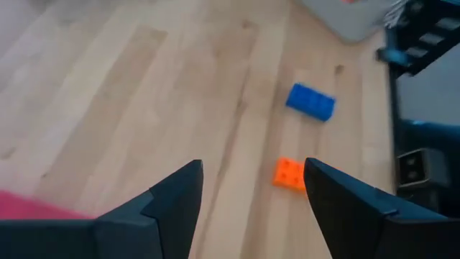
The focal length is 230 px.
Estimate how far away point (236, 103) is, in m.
0.333
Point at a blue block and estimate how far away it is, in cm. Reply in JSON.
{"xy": [311, 101], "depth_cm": 32.5}
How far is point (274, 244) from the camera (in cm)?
26.1
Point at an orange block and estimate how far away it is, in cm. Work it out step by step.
Position in the image: (290, 175)
Opposite edges: (288, 189), (293, 160)
Size in pixels = sqrt((293 - 288)^2 + (189 - 160)^2) = 29 px
Real size ≈ 3.6 cm
Depth = focal length * real size / size in pixels = 230 * 3.6 / 29 = 28.6 cm
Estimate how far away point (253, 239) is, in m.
0.260
